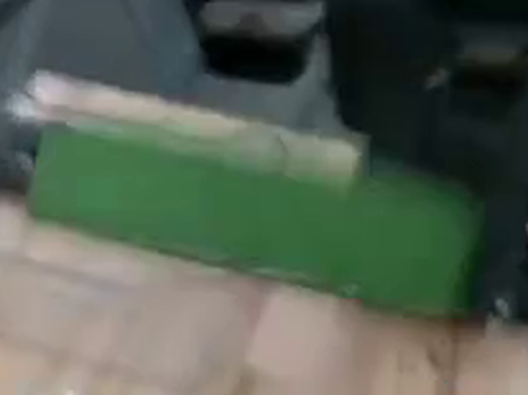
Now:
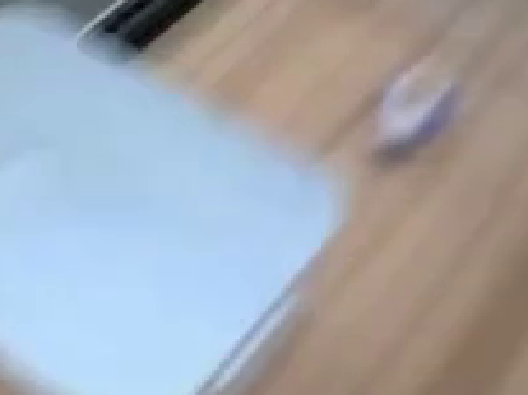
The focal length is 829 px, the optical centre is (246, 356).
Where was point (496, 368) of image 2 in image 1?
out of view
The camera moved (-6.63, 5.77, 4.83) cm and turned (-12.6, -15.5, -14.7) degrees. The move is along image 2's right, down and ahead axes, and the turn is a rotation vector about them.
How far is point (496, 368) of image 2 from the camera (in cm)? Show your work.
In image 1: out of view, so can't triangulate
Estimated depth ≈ 39.3 cm
